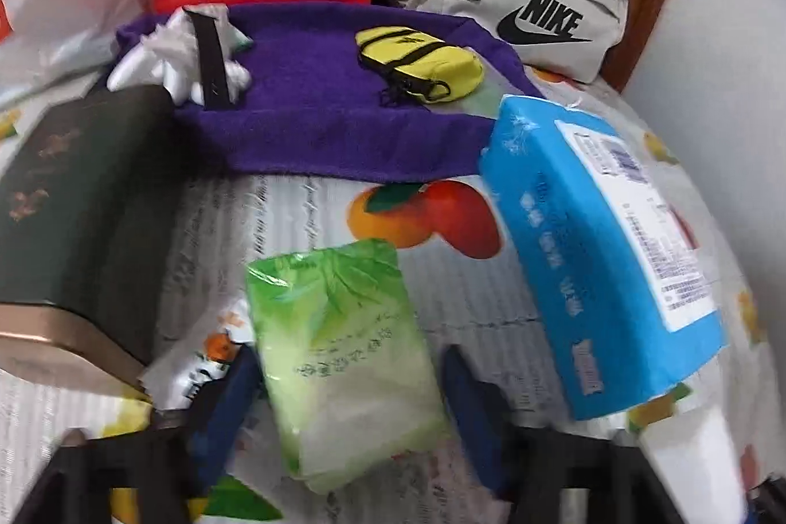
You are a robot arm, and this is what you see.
Is the green tissue pack at pixel (343, 350) narrow enough for gripper fingers that max out at 10cm? -> yes
Look at the dark green tin at pixel (68, 229): is the beige bag at pixel (521, 6) to its left or its right in the photo? -> right
Which direction, right or left, gets the green tissue pack at pixel (343, 350) over to the beige bag at pixel (521, 6)? -> right
Which is it in the photo: is the purple cloth at pixel (332, 114) up or down from the blue pack at pixel (601, 264)? -> up
